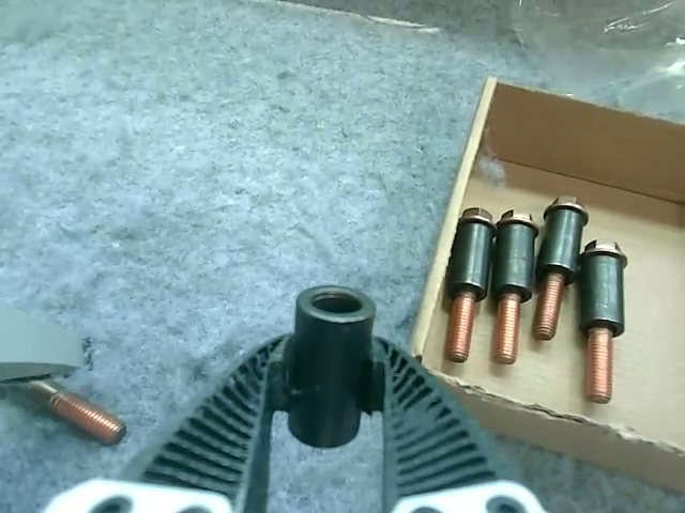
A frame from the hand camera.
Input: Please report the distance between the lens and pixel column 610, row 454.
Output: 169 millimetres
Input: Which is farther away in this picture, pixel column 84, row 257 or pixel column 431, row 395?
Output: Pixel column 84, row 257
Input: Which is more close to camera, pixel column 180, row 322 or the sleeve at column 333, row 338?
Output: The sleeve at column 333, row 338
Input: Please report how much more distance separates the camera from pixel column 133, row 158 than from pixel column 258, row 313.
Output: 47 millimetres
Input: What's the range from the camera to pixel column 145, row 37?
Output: 322 millimetres
